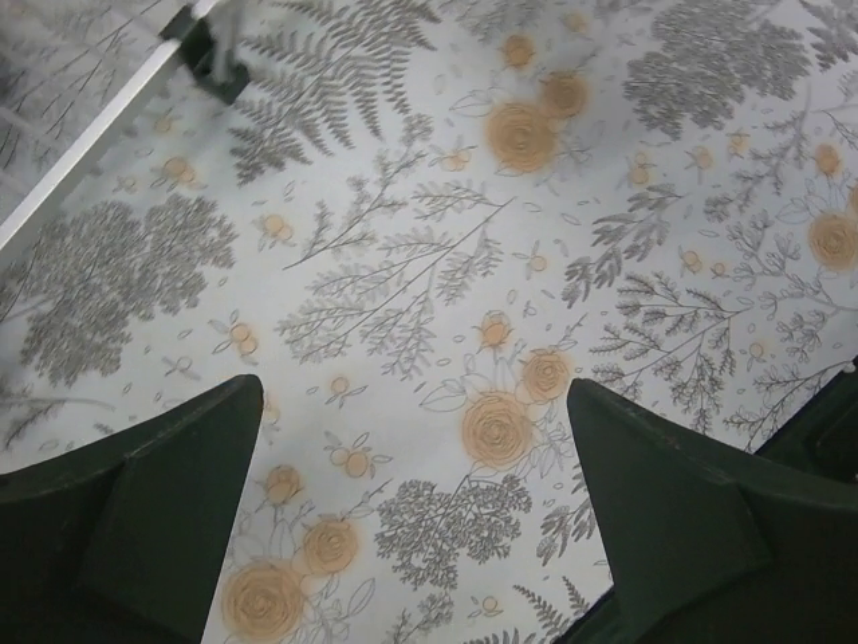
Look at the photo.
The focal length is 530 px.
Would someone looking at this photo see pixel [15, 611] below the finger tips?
yes
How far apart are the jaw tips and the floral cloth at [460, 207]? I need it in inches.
approx. 6.9 inches
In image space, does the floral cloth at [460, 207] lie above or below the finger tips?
above
